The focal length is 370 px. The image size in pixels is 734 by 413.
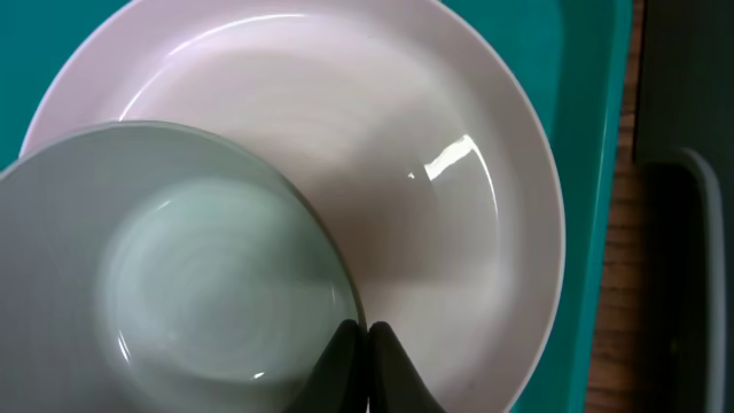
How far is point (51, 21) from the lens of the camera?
0.505ft

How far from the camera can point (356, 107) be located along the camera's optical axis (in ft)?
0.460

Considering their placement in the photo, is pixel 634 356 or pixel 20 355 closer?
pixel 20 355

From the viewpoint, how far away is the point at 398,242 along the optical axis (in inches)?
5.42

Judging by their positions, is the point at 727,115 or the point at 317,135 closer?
the point at 727,115

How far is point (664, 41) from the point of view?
0.124 meters

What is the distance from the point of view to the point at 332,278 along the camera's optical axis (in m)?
0.133

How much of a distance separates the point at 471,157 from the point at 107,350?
146mm

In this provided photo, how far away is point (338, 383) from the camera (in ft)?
0.207

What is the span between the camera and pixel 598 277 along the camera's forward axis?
4.82 inches

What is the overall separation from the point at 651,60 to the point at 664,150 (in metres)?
0.035

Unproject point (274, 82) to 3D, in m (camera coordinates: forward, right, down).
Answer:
(0.142, -0.034, -0.047)

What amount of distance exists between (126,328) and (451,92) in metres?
0.144

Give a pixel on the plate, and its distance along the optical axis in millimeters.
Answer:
(482,172), 134 millimeters

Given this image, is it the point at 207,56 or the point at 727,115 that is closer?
the point at 727,115

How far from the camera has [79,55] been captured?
0.411 feet

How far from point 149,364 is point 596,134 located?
0.176 metres

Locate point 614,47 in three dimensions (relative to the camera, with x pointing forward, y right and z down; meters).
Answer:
(0.123, 0.083, -0.052)
